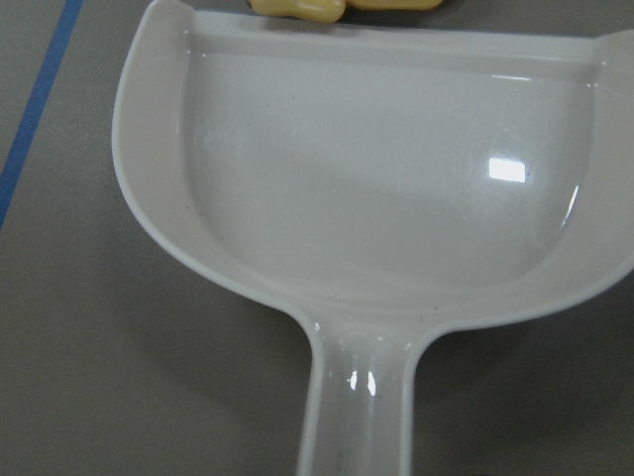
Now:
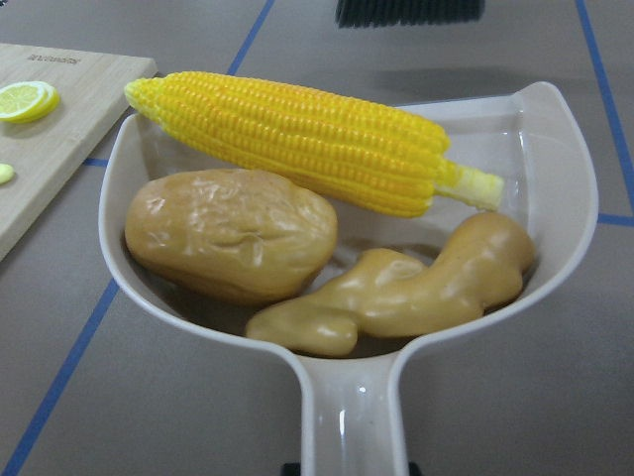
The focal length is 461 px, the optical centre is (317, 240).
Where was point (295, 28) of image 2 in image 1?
out of view
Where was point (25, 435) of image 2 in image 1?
out of view
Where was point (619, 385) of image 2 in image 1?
out of view
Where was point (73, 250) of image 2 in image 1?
out of view
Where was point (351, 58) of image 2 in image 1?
out of view
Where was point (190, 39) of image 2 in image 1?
out of view
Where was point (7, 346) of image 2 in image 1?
out of view
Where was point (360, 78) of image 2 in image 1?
out of view
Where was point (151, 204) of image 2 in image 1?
out of view
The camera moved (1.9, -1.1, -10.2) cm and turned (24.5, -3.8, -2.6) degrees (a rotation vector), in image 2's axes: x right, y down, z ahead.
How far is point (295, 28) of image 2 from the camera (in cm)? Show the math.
In image 1: out of view, so can't triangulate
Depth by eye ≈ 54.4 cm
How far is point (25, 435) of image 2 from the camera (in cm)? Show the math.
In image 1: out of view, so can't triangulate
Depth by eye ≈ 29.4 cm
